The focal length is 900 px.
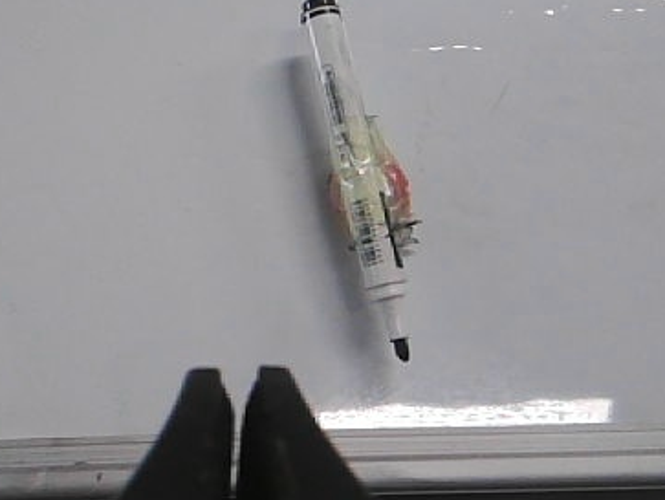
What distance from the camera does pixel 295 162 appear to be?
0.344 metres

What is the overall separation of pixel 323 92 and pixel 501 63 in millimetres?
79

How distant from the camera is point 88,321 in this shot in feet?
1.054

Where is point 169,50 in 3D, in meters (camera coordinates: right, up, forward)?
(-0.064, 0.079, 0.348)

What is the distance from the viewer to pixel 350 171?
0.321 meters

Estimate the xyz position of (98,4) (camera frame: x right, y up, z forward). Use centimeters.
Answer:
(-9.4, 9.8, 34.9)

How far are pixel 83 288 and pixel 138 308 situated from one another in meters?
0.022

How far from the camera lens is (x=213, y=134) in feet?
1.124

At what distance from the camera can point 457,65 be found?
360mm

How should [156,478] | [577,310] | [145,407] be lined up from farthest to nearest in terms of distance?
[577,310] > [145,407] > [156,478]

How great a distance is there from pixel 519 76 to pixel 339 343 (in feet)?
0.421

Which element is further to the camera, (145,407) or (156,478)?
(145,407)

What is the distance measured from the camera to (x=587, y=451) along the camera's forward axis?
332 mm

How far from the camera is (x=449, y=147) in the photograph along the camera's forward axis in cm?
35.2

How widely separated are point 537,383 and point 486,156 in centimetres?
8.6

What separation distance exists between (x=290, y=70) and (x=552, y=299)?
5.14 inches

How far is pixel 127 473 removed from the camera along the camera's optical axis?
12.17 inches

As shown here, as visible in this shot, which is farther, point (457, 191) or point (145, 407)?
point (457, 191)

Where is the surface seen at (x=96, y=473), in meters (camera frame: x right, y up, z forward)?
(-0.080, -0.076, 0.308)

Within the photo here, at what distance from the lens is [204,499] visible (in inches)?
3.28

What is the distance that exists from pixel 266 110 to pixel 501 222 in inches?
3.86

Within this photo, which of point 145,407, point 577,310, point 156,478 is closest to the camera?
point 156,478

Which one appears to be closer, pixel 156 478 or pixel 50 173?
pixel 156 478
